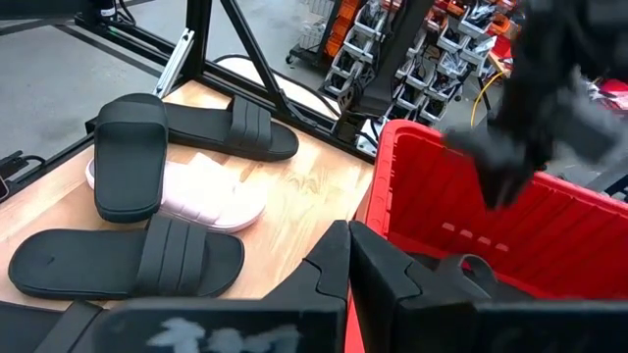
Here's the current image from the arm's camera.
If y increases upward from the bottom of the image, is the y of the pink slide at (208,199) minus the y of the black slide at (173,260) positive or negative?
positive
As a diptych made by cutting this image in two, which panel omits the pink slide at (208,199), right or left?
right
Pulling the pink slide at (208,199) to centre it in the picture: is the trailing edge its right or left side?
left
